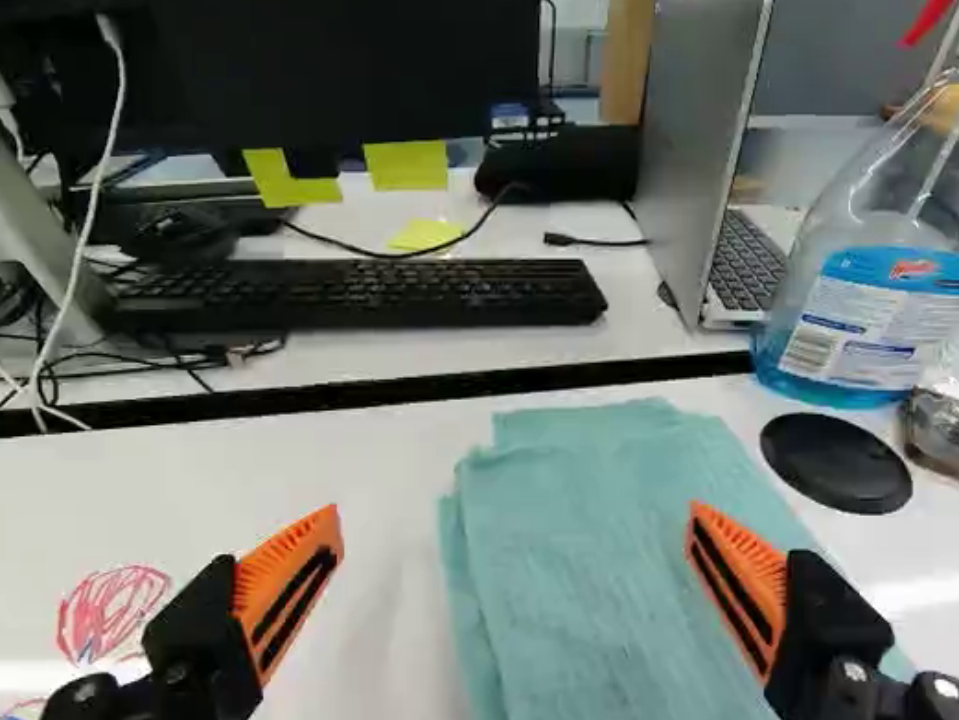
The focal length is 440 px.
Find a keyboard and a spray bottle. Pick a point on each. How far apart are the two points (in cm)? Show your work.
Keyboard: at (231, 295), depth ~ 39.5 cm
Spray bottle: at (893, 255), depth ~ 25.8 cm
Difference across the image ~ 48.0 cm
Depth difference = 39.5 - 25.8 = 13.7 cm
Distance = sqrt(difference across the image**2 + depth difference**2) = sqrt(48.0**2 + 13.7**2) = 49.9 cm
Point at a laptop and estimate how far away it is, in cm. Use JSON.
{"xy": [689, 139], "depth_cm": 37.5}
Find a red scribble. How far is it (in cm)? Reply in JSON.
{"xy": [109, 604], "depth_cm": 22.5}
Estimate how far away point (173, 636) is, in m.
0.106
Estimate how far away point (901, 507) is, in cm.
26.7
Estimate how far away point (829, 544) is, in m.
0.250
